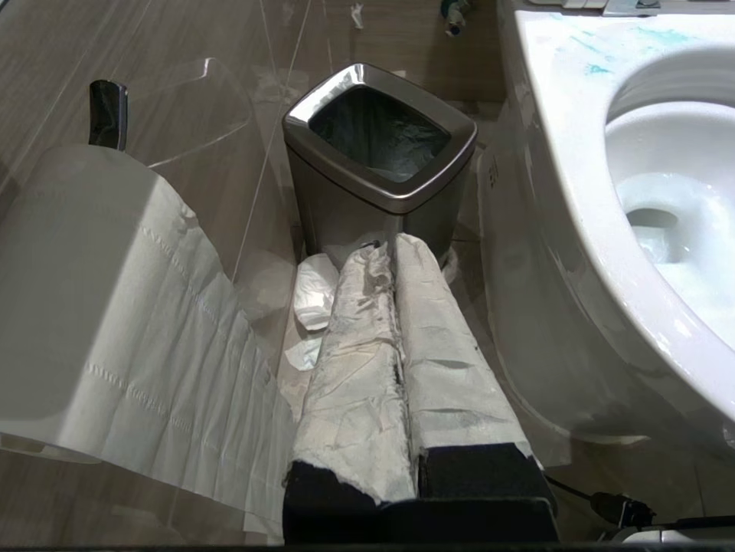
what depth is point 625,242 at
Around 40.0cm

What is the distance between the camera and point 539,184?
Around 46.5cm

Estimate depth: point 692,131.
Around 58.1cm

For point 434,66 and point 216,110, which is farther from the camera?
Point 434,66

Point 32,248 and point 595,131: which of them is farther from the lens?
Point 595,131

